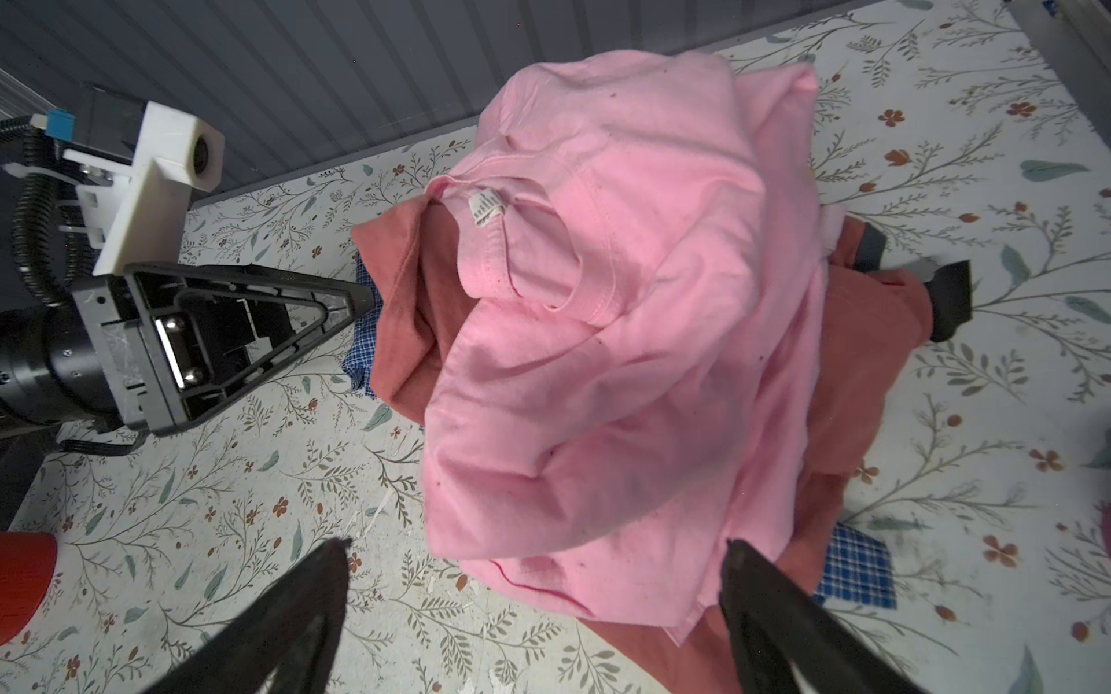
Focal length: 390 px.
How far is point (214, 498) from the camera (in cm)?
40.0
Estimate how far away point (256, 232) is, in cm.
57.1
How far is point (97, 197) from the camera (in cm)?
18.5
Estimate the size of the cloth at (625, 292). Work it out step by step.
Actual size ≈ 34.4 cm
Opposite edges: (618, 620), (631, 51)
Apparent size = √((631 − 618)² + (620 − 51)²) = 569 px
